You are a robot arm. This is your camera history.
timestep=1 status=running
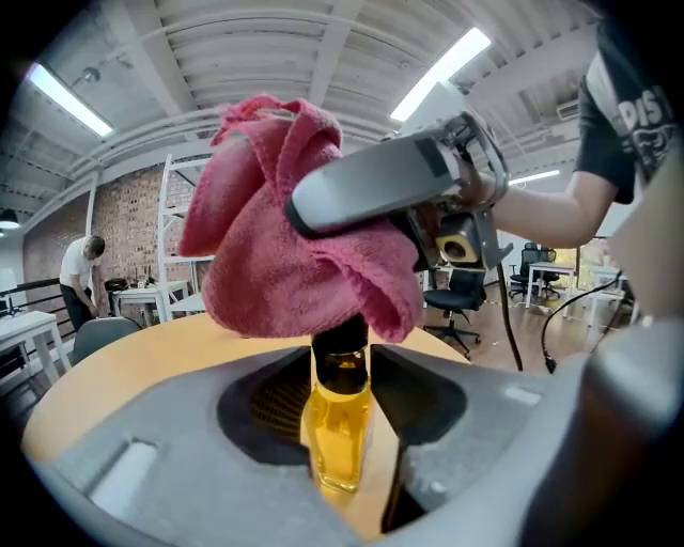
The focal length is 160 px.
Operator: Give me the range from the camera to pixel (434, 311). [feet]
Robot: 7.8 ft
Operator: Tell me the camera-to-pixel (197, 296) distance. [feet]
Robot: 4.5 ft
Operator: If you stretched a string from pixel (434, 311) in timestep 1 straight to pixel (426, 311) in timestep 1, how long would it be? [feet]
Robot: 0.4 ft
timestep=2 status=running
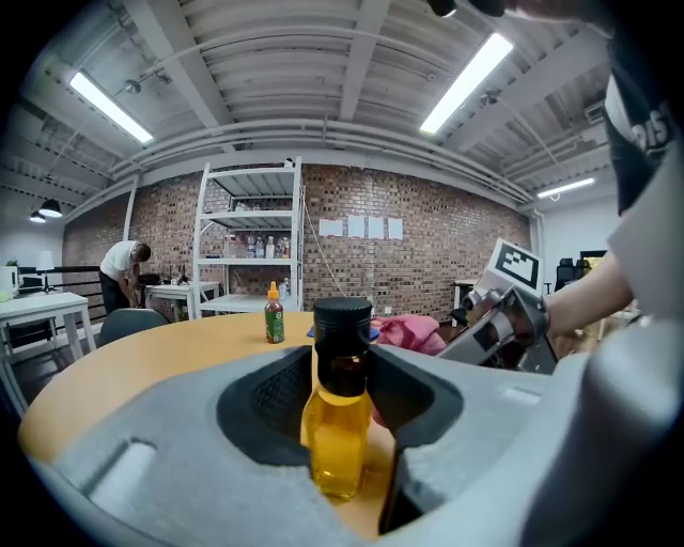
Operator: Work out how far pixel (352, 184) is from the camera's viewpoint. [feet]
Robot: 6.7 ft
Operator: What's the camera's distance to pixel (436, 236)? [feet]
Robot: 7.5 ft
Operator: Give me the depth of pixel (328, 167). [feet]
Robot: 6.6 ft
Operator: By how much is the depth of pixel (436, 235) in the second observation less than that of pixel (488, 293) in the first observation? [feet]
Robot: 2.4 ft
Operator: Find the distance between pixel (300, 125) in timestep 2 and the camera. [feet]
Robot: 5.2 ft
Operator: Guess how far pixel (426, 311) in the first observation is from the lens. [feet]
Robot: 7.9 ft
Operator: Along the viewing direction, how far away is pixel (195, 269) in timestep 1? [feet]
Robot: 5.0 ft
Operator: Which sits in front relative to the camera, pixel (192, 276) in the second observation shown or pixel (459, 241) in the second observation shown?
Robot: pixel (192, 276) in the second observation shown
